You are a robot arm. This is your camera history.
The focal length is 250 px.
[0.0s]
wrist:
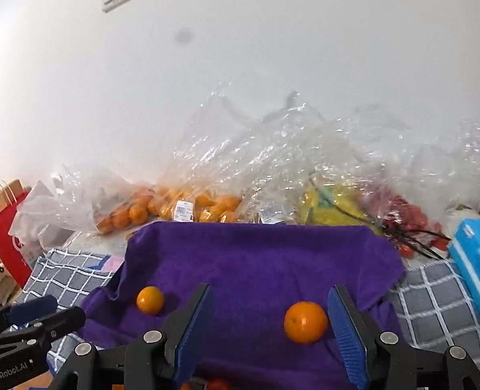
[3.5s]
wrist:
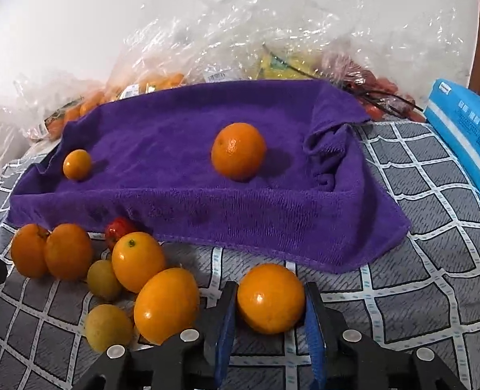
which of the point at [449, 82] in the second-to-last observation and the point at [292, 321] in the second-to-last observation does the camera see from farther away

the point at [449, 82] in the second-to-last observation

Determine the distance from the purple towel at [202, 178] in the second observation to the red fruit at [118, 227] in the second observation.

77 mm

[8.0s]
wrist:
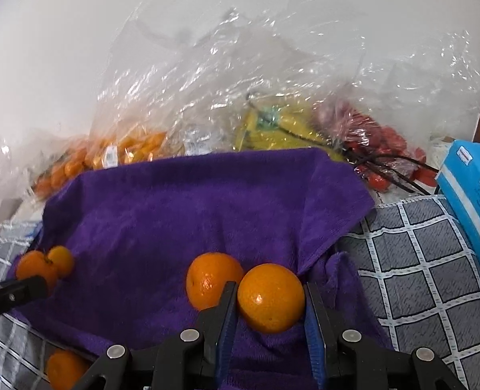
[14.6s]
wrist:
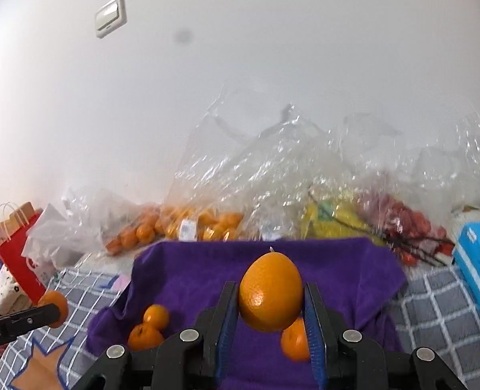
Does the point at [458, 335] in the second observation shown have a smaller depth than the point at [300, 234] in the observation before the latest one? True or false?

true

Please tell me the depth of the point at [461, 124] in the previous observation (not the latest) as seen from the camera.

297 mm

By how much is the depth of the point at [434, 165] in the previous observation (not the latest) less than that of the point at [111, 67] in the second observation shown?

187 mm

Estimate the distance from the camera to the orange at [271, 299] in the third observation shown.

93 mm

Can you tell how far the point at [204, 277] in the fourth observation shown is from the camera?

346 mm

